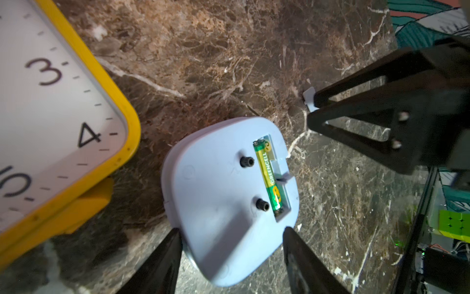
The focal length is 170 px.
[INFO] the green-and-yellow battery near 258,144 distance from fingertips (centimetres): 6
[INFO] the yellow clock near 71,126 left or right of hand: left
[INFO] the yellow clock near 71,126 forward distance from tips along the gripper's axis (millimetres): 7
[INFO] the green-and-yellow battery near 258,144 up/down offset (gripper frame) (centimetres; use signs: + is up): 3
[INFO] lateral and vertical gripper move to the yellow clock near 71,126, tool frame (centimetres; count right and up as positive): [-7, 6]
